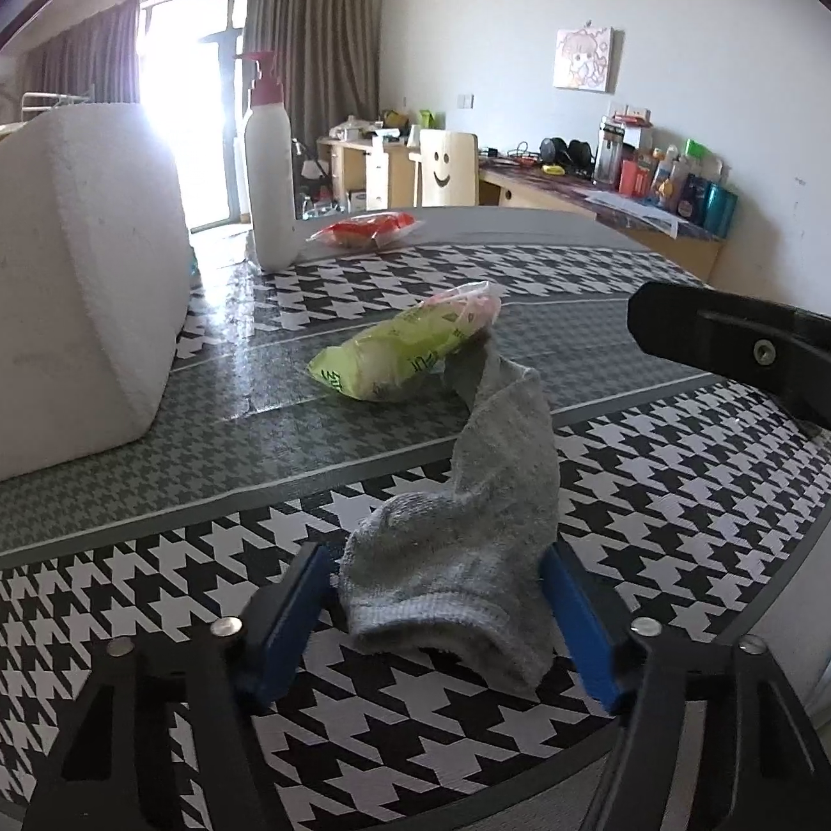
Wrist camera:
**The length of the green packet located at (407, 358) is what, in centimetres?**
About 8.4 centimetres

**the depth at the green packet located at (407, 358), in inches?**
About 6.1 inches

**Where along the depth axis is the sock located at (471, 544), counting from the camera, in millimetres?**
About 117 millimetres

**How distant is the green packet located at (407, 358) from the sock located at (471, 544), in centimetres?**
About 7.9 centimetres

